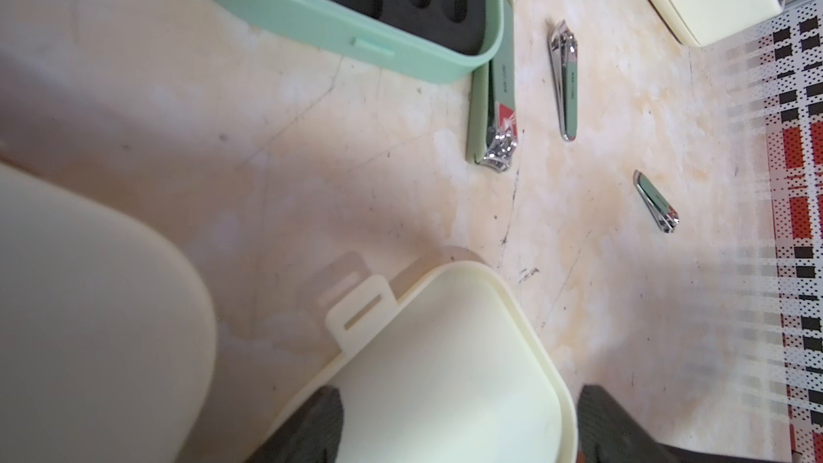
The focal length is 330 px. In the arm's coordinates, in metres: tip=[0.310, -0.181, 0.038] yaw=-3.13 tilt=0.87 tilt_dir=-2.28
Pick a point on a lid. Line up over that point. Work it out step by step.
Lid: at (460, 429)
Where the gripper would land: (412, 381)
Error right in the image ≈ 0.021 m
Error up in the image ≈ -0.020 m
Image right, in the arm's axes = (cos(yaw), sin(yaw)) = (cos(-3.13), sin(-3.13)) = (-1.000, -0.012)
Image up, in the arm's axes = (-sin(yaw), cos(yaw)) = (0.012, -1.000)
Move = error right × image right + error up × image up = 0.021 × (-1.000, -0.012) + (-0.020) × (0.012, -1.000) = (-0.021, 0.020) m
Target = tip + move = (0.310, -0.181) + (-0.021, 0.020) = (0.289, -0.161) m
Distance to move = √((-0.021)² + 0.020²) = 0.029 m
Already lined up (within 0.02 m)? 0.029 ≥ 0.02, so no
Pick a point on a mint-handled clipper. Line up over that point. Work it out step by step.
Mint-handled clipper: at (564, 47)
Where the gripper would land: (412, 381)
Error right in the image ≈ 0.086 m
Error up in the image ≈ 0.147 m
Image right, in the arm's axes = (cos(yaw), sin(yaw)) = (cos(-3.13), sin(-3.13)) = (-1.000, -0.012)
Image up, in the arm's axes = (-sin(yaw), cos(yaw)) = (0.012, -1.000)
Move = error right × image right + error up × image up = 0.086 × (-1.000, -0.012) + 0.147 × (0.012, -1.000) = (-0.084, -0.148) m
Target = tip + move = (0.310, -0.181) + (-0.084, -0.148) = (0.226, -0.329) m
Distance to move = √((-0.084)² + (-0.148)²) = 0.170 m
Already lined up (within 0.02 m)? 0.170 ≥ 0.02, so no
